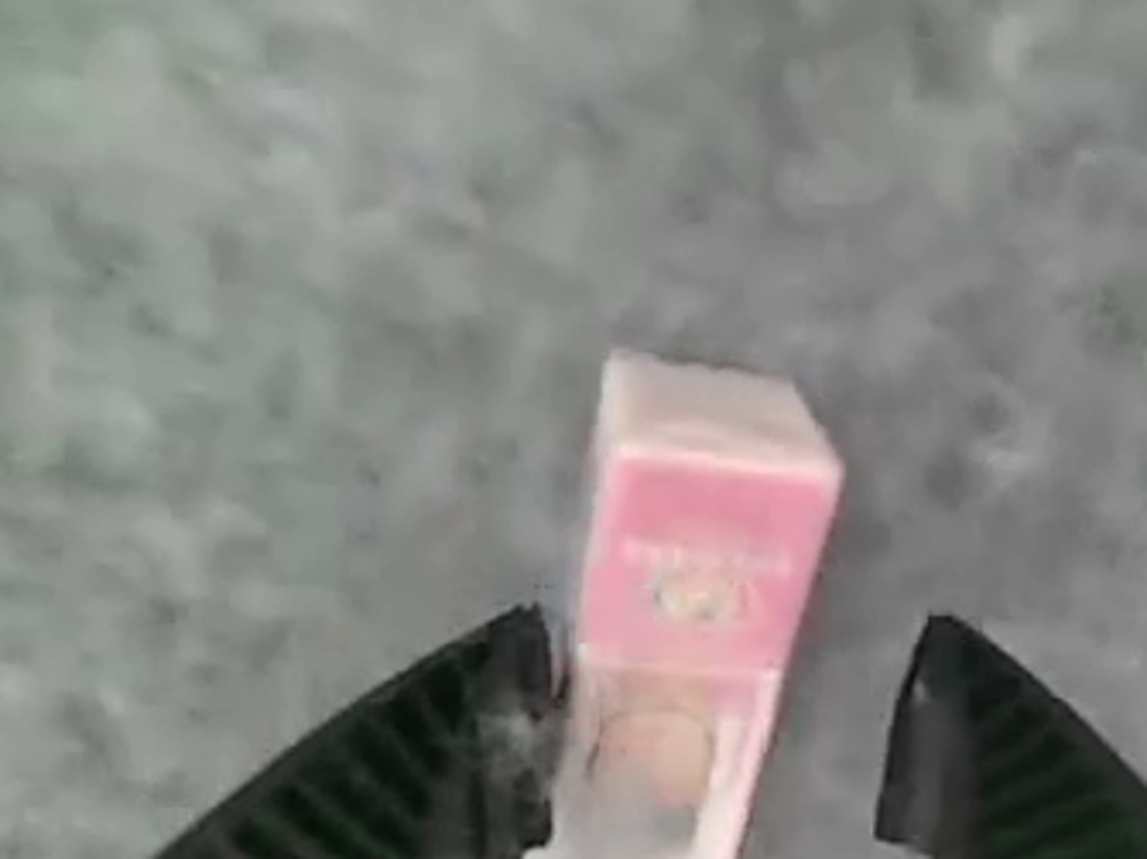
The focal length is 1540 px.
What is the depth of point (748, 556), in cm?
10.4
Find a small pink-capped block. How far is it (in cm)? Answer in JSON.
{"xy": [707, 508], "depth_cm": 10.2}
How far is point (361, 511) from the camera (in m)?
0.126
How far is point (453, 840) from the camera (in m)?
0.108
